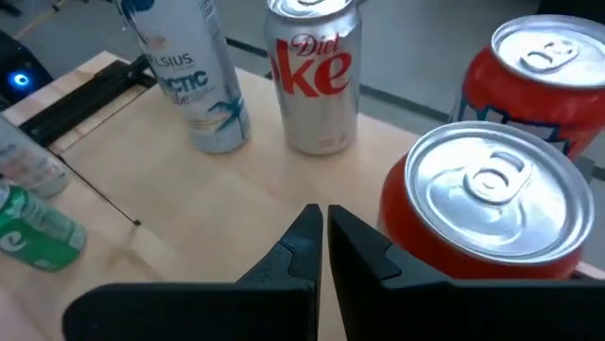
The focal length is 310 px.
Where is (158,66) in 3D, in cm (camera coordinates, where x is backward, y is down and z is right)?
(-20.9, -6.9, -9.8)

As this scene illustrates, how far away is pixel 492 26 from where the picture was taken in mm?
2041

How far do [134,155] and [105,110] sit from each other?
0.371 metres

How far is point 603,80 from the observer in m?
0.120

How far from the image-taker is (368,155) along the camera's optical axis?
0.263 metres

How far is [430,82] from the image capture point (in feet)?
5.844

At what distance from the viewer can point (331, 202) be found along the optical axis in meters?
0.240

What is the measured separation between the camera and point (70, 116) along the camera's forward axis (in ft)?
1.840

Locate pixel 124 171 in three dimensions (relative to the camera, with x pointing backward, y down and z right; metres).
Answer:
(-0.283, 0.004, -0.164)

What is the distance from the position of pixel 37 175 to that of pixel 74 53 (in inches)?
100.91

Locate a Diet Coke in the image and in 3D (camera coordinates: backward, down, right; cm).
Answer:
(312, 77), at (-19.9, -5.8, 0.8)

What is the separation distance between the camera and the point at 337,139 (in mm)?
252

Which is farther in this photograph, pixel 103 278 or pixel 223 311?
pixel 103 278

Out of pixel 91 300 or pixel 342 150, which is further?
pixel 342 150

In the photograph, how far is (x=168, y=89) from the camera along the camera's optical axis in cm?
22.6

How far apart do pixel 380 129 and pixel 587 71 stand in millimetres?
162

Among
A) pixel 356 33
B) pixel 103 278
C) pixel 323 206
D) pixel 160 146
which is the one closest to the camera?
pixel 356 33
